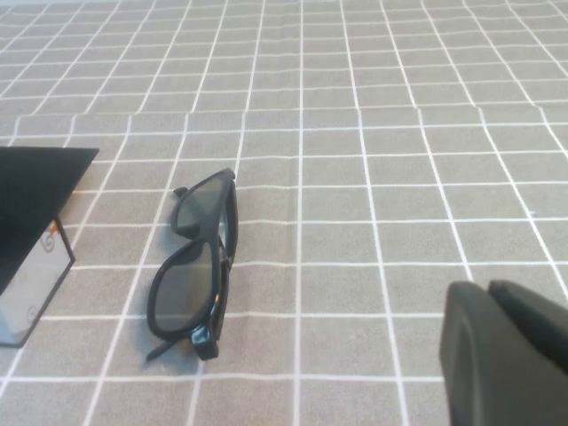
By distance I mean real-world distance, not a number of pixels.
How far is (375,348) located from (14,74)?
1.539 feet

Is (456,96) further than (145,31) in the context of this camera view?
No

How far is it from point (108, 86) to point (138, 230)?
0.23 metres

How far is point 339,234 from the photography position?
1.100 ft

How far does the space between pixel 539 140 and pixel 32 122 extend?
0.41 m

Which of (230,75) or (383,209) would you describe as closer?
(383,209)

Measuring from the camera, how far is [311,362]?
0.865ft

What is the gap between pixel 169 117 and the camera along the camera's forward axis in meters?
0.46

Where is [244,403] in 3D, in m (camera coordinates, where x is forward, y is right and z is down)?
(0.248, -0.015, 0.085)

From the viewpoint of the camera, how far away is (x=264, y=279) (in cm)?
30.9

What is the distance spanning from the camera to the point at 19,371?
26.8cm

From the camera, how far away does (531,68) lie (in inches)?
19.73

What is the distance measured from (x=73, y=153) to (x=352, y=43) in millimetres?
336

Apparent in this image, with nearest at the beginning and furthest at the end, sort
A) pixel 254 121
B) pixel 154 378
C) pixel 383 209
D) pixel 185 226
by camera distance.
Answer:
pixel 154 378 < pixel 185 226 < pixel 383 209 < pixel 254 121

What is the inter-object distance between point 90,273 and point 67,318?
3.4 centimetres

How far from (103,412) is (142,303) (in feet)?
0.22

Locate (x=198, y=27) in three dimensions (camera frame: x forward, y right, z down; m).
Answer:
(0.626, -0.091, -0.224)

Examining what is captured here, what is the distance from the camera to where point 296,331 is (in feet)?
0.91

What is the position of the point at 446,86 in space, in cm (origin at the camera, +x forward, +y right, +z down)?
(48.1, 15.2, -11.9)

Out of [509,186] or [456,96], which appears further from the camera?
[456,96]

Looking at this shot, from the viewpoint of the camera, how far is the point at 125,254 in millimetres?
330

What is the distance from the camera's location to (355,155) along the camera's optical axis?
1.322ft

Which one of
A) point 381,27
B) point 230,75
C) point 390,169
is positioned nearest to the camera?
point 390,169
